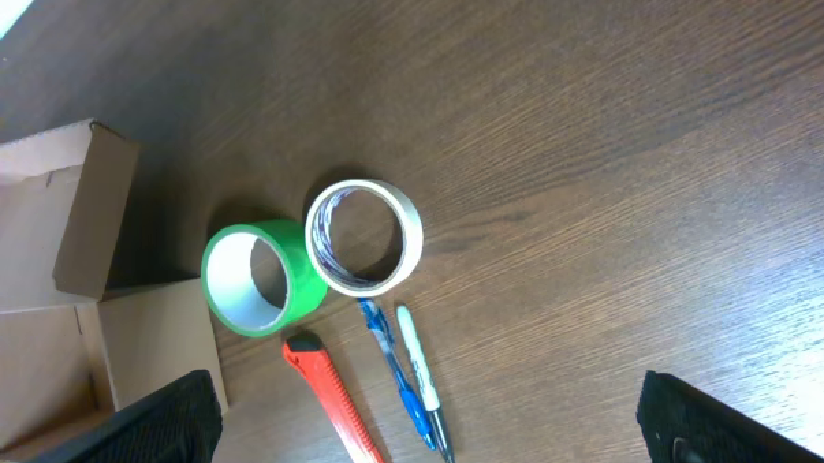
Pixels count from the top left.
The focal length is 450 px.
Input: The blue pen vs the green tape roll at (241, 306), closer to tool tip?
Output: the blue pen
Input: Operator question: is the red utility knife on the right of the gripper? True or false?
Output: false
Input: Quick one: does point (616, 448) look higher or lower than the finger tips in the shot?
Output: lower
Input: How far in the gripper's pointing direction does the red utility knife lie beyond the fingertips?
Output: 227 mm
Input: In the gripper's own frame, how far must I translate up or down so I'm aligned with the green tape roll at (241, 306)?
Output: down: 144 mm
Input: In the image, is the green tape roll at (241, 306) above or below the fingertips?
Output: above
